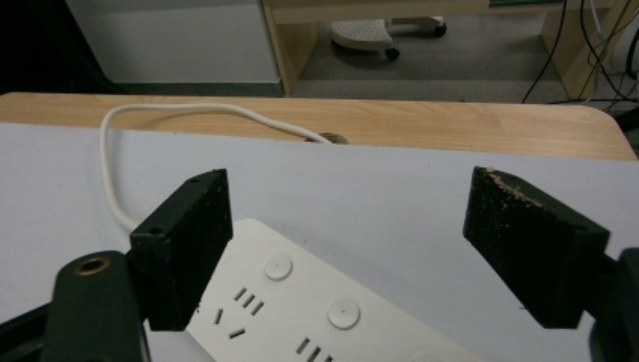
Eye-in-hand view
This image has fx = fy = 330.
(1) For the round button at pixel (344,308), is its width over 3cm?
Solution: No
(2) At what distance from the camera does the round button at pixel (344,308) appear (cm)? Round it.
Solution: 15cm
